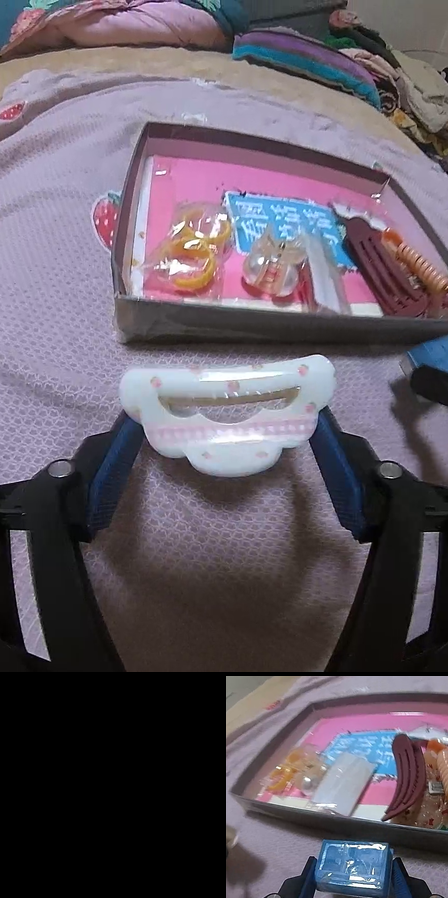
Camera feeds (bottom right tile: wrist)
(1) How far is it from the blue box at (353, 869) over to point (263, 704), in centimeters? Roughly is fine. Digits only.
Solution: 81
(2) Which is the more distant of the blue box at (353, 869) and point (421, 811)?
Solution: point (421, 811)
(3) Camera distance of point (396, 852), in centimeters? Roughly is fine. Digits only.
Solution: 14
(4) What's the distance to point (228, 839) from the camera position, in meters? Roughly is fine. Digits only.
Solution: 0.14
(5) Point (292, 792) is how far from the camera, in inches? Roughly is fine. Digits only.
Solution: 9
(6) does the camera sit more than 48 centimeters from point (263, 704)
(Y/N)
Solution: Y
